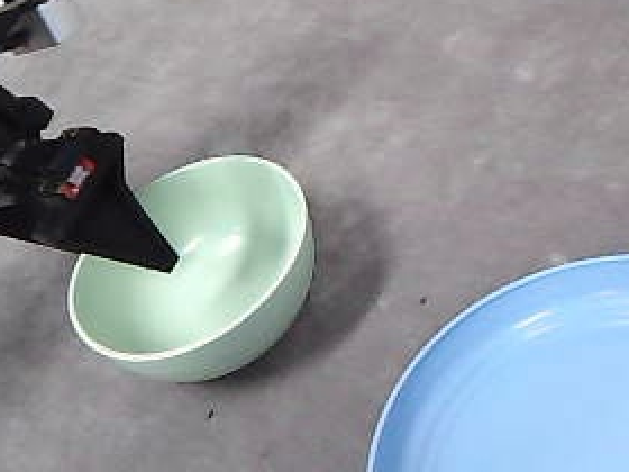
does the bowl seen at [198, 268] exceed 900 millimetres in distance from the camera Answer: No.
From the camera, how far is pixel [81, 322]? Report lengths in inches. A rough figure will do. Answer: 21 inches.
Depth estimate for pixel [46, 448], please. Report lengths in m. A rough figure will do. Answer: 0.53 metres.
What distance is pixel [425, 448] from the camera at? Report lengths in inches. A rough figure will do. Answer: 17 inches.
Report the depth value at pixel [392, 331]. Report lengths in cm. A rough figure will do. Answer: 50 centimetres.
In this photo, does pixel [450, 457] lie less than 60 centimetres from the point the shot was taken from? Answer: Yes.
